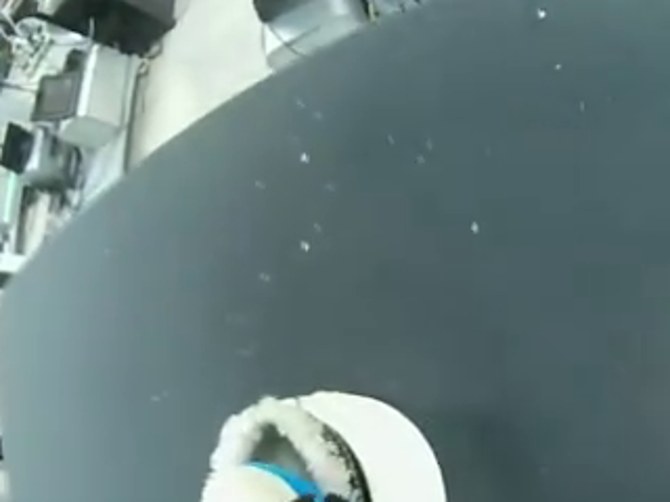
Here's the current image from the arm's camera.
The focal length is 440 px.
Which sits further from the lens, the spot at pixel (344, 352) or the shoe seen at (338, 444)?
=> The spot at pixel (344, 352).
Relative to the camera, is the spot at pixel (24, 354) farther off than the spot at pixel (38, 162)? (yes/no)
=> No.
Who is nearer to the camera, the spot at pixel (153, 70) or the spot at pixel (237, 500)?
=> The spot at pixel (237, 500).
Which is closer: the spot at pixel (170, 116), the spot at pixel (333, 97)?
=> The spot at pixel (333, 97).
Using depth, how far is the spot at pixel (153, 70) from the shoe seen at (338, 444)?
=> Around 80.9 inches.
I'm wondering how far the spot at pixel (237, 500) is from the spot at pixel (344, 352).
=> Around 2.9 inches.
